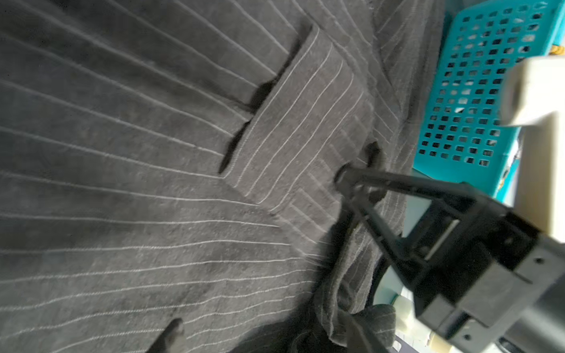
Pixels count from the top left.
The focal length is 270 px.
(1) Taking 10 inches as the threshold, is point (260, 15) beyond it from the camera?
Solution: no
(2) How far off is point (560, 112) from whoever took this picture? Measure in inches.
Solution: Maybe 5.4 inches.
(3) How far does the camera sit from point (60, 101)? Measure in inches.
Solution: Around 3.2 inches.
(4) How far apart, point to point, are point (383, 103) and point (560, 112)? Measure in inches.
Solution: About 4.7 inches, straight-line.
(5) For this image, determine the depth of point (198, 299). Measure in inches.
Solution: Depth: 5.7 inches.
(6) How far apart are point (279, 274) and point (260, 15) in real space, point to point? Measure in inches.
Solution: roughly 6.1 inches
(7) What's the camera depth reading for point (383, 103)? Measure in inches.
Solution: Estimated at 9.6 inches.
